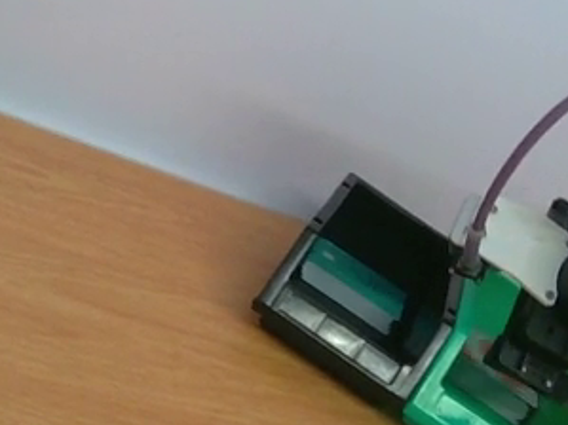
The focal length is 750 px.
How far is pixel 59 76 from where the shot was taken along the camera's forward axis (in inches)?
23.45

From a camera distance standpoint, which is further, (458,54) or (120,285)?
(458,54)

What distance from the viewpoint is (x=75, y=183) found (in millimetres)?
552

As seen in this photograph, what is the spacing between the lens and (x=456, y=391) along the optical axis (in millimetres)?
501

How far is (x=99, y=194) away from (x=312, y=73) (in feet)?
0.692

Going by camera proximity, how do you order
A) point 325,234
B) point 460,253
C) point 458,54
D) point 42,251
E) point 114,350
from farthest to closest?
point 458,54, point 325,234, point 460,253, point 42,251, point 114,350

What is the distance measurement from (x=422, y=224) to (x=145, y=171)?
0.235 m

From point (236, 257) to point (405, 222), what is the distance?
5.74 inches

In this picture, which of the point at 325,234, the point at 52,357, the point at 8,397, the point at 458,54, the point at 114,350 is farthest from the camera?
the point at 458,54

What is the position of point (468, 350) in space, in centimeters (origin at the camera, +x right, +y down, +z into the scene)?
(12.8, 9.6, 51.8)

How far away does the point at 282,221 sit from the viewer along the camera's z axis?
67.5cm

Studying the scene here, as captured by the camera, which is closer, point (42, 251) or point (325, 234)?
point (42, 251)

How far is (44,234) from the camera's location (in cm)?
48.4

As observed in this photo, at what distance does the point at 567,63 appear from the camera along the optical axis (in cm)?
68.7

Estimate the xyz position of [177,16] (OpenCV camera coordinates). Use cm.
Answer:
(-8.4, -15.5, 58.6)

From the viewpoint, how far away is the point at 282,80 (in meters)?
0.638

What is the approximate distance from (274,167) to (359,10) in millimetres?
160

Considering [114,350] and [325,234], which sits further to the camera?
[325,234]

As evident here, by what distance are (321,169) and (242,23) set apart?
0.164 m

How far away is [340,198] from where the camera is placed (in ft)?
1.930

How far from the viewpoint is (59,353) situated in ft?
1.326

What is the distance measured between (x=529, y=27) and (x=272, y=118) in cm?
23.7

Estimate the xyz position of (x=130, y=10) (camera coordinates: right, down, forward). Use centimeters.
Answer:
(-12.0, -15.7, 57.7)
